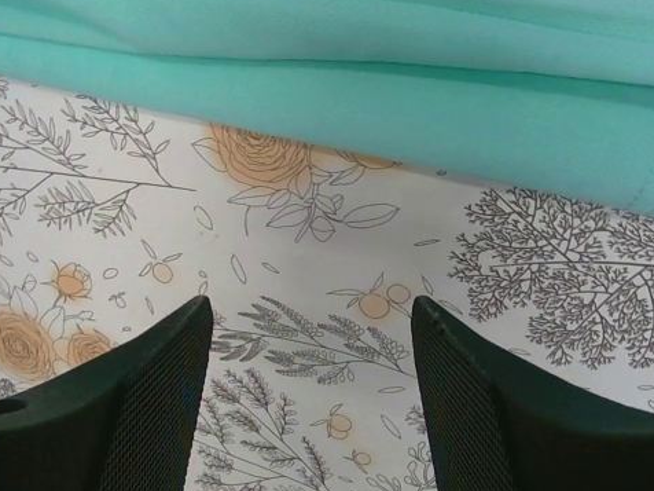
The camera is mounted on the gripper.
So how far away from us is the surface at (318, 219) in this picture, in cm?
20.0 centimeters
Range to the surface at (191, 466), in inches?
10.4 inches
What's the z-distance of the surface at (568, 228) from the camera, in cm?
18.0 centimeters
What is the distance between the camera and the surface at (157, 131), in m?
0.201 meters
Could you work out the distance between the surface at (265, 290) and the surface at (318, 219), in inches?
1.5 inches
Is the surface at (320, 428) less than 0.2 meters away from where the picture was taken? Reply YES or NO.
NO
